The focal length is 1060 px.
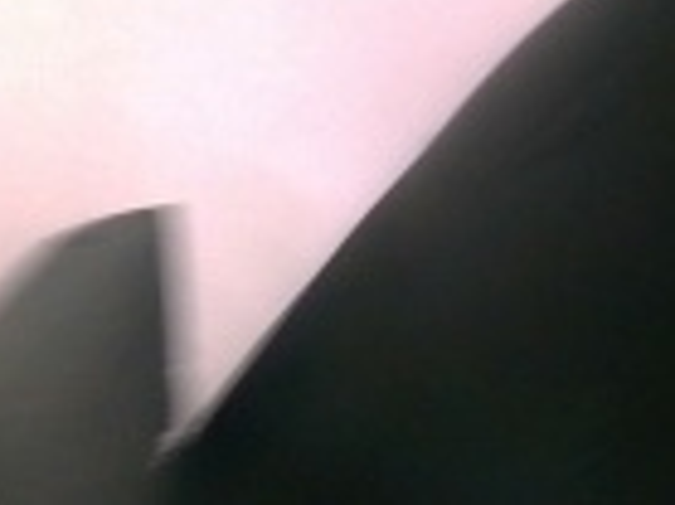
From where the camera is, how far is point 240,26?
0.152 metres

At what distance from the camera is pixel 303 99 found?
14.5 cm

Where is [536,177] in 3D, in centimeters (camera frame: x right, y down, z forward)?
(2.3, -0.8, 11.7)

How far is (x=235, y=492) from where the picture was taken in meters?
0.101

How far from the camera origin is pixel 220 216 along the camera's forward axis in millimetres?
137

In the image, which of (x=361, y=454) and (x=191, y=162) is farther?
(x=191, y=162)

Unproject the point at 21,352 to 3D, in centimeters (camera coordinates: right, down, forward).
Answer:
(-2.1, 0.7, 7.2)

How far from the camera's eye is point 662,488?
96 millimetres

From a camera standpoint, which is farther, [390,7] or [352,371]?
[390,7]

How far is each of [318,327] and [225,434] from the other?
0.56 inches

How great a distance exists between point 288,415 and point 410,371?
13mm

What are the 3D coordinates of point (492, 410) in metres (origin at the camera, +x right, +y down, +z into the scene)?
(0.015, 0.015, 0.101)

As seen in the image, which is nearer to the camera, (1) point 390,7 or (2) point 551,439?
(2) point 551,439

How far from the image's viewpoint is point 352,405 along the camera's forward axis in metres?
0.104

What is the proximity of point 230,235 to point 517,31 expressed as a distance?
0.049 m

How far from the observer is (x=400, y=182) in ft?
0.413

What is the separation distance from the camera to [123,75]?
15.1 centimetres

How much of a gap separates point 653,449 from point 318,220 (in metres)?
0.054

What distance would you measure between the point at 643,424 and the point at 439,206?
0.034 metres

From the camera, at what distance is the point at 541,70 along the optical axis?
0.129 m
